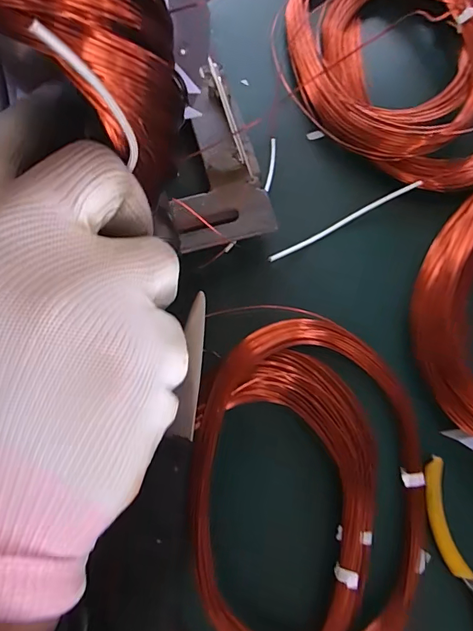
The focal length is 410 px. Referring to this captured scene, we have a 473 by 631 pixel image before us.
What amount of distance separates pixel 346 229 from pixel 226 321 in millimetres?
91

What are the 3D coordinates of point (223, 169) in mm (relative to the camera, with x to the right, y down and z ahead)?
(-7, -77, 220)

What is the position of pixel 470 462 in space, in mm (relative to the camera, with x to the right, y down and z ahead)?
(120, 76, 213)

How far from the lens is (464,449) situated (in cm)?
21.5

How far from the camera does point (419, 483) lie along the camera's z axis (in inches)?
7.88

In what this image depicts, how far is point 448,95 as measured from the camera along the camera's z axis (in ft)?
0.844

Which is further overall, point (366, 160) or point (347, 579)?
point (366, 160)

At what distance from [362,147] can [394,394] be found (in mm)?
148

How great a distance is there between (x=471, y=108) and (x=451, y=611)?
0.882ft

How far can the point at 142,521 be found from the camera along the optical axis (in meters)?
0.181

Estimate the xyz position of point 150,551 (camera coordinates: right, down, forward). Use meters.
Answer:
(-0.038, 0.105, 0.180)

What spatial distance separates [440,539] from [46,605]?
180 mm

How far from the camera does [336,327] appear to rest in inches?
8.68

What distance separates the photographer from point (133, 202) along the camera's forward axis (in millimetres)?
130

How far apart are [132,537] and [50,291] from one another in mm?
127

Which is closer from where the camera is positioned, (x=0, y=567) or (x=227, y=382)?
(x=0, y=567)

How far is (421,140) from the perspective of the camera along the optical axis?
24.1 centimetres

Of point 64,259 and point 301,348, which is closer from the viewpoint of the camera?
point 64,259

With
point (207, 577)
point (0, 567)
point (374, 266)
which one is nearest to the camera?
point (0, 567)

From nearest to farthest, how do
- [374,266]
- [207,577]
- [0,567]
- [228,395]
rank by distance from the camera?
[0,567] → [207,577] → [228,395] → [374,266]

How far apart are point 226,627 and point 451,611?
0.362ft

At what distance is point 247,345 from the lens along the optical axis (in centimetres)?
21.6

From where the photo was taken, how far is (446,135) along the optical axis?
242 mm
